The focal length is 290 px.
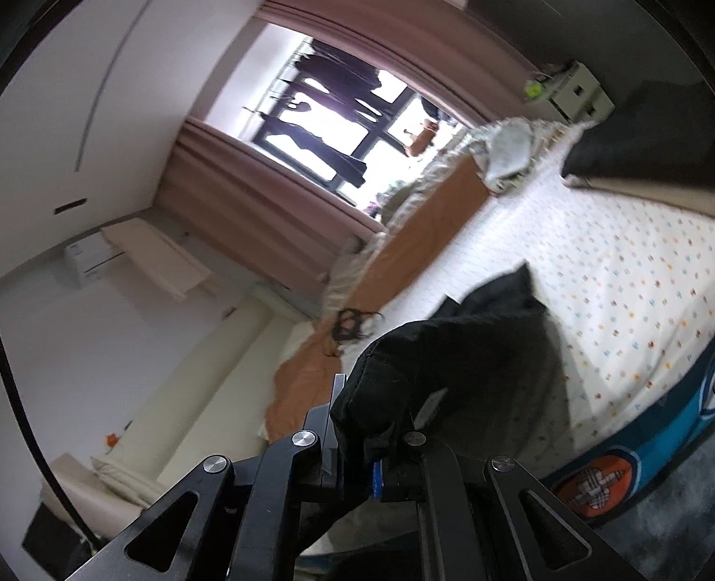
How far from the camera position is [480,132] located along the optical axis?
1.218 metres

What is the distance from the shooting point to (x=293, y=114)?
2.120m

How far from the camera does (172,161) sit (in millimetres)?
1822

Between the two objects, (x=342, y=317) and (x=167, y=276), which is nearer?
(x=342, y=317)

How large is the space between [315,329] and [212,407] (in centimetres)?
86.0

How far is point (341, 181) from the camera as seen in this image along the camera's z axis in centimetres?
271.7

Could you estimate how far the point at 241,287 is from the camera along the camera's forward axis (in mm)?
2205

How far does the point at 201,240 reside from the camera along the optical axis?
7.164 feet

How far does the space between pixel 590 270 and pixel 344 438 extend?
421mm

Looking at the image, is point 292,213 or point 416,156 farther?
point 416,156

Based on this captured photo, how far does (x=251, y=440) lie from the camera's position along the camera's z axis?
1.223m

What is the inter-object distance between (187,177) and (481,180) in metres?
2.103

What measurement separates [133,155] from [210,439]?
1889 millimetres

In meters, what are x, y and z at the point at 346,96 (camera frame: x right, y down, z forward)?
(-0.086, -1.530, 1.883)

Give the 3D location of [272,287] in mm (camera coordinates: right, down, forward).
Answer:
(-685, -27, 2254)

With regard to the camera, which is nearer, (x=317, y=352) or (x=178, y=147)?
(x=317, y=352)

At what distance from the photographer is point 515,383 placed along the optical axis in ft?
1.036

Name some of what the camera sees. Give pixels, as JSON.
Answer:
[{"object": "black garment", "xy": [468, 361]}, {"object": "window", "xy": [342, 123]}, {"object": "orange round emblem", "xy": [594, 483]}]
